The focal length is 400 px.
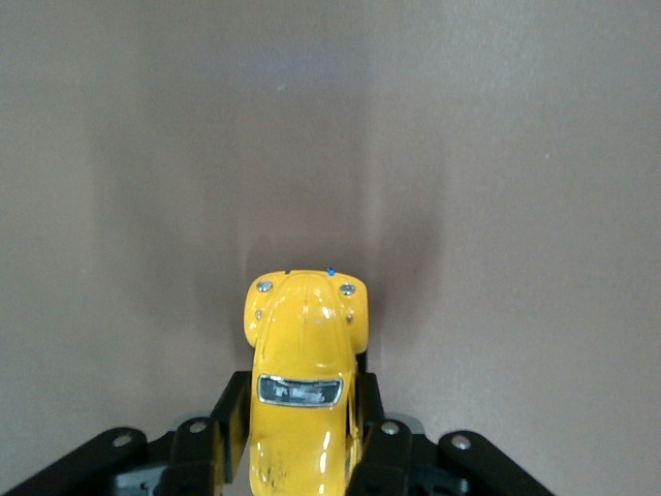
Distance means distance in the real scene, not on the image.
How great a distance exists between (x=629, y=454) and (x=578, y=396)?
0.03m

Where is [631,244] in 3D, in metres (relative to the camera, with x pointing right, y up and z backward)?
(0.111, 0.002, -0.147)

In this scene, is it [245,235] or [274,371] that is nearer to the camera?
[274,371]

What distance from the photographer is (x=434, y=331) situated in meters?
0.16

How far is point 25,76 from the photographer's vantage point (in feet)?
0.52

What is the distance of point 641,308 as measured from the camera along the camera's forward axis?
150 millimetres

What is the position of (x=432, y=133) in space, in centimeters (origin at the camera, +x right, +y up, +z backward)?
(3.7, 4.3, -14.7)

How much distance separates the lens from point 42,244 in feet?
0.55

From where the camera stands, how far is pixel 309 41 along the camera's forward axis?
5.75 inches

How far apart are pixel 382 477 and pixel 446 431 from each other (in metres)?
0.09

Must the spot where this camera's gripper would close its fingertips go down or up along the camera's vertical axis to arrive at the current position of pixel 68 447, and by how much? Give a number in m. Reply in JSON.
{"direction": "down", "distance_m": 0.032}

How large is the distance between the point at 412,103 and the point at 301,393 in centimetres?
11.0

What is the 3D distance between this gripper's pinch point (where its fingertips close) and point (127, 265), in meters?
0.09

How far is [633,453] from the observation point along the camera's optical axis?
159 millimetres

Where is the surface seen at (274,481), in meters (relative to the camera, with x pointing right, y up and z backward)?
(-0.020, -0.078, -0.134)

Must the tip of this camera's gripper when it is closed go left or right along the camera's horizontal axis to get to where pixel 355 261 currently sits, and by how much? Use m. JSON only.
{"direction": "right", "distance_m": 0.020}

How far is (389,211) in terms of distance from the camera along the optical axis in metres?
0.15

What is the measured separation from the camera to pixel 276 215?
15.7cm

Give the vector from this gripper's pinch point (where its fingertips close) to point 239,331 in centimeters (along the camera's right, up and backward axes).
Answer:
(-2.8, 2.6, -0.2)

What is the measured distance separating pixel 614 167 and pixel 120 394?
0.720ft

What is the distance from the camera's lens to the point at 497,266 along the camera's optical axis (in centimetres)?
15.3

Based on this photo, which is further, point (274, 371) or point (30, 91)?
point (30, 91)

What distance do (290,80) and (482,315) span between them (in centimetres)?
11.6

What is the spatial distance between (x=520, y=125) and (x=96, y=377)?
20.3cm
